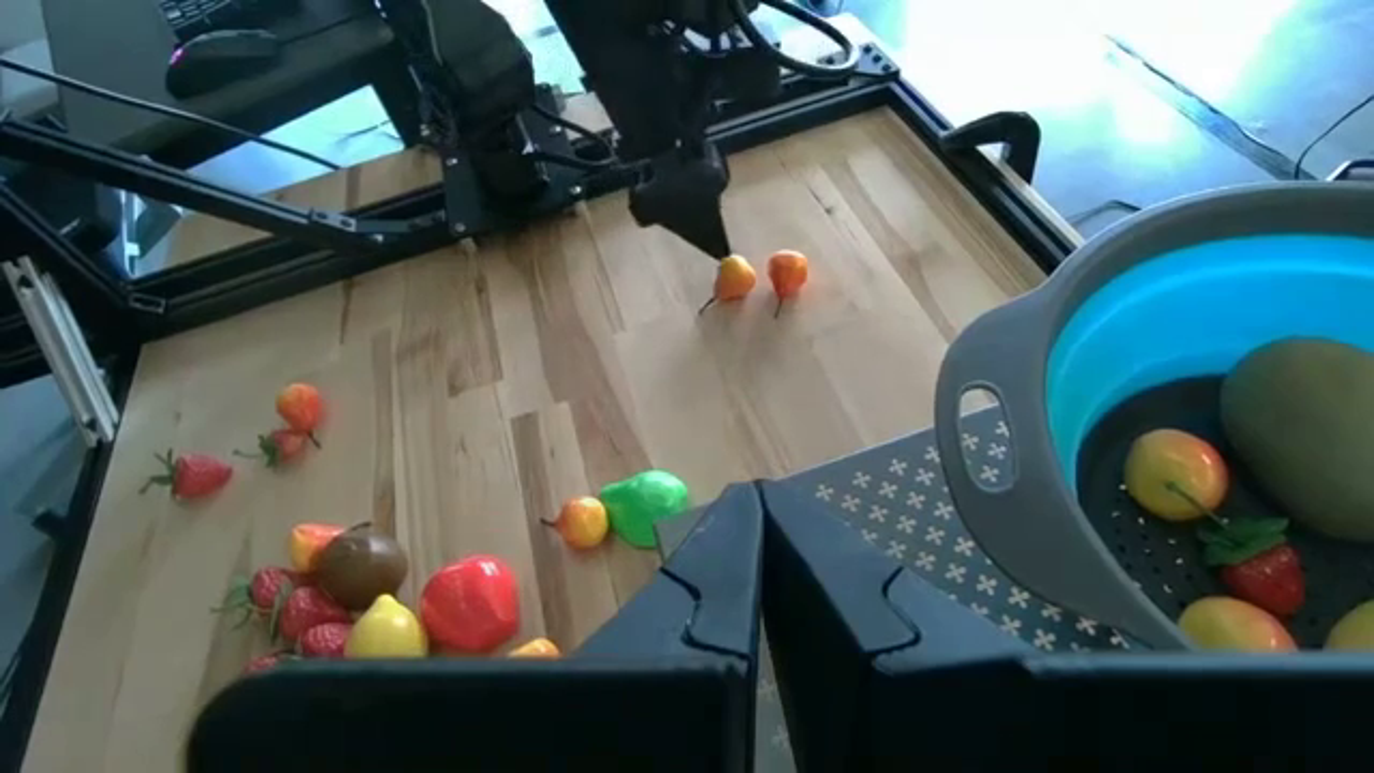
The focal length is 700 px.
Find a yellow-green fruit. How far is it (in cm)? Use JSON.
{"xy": [389, 632], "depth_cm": 38.1}
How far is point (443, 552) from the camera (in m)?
0.45
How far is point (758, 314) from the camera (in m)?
0.53
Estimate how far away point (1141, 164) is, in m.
1.81
